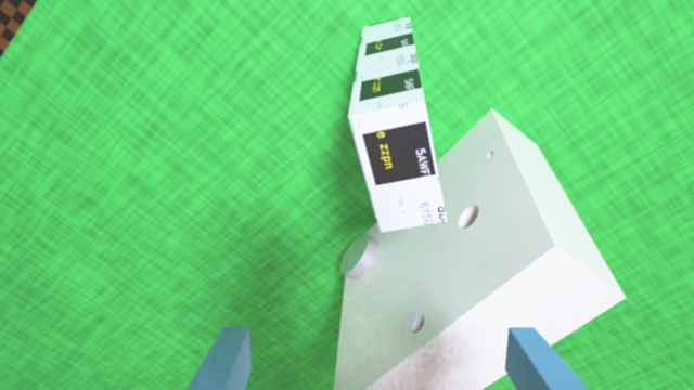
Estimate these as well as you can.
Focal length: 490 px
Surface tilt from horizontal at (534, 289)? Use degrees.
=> 0
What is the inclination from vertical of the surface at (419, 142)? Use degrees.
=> 90
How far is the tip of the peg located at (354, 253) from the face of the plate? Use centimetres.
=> 1
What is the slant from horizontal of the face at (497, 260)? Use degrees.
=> 90
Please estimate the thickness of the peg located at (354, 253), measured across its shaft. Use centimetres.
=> 3
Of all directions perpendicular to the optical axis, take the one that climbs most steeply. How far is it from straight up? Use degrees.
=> 57
